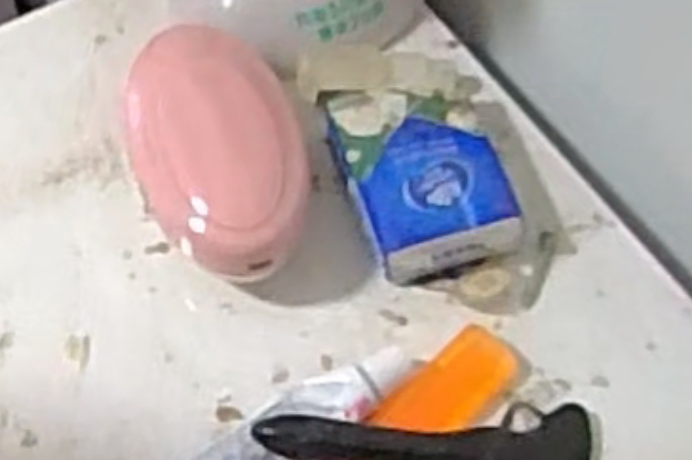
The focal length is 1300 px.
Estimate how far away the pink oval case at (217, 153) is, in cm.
49.3
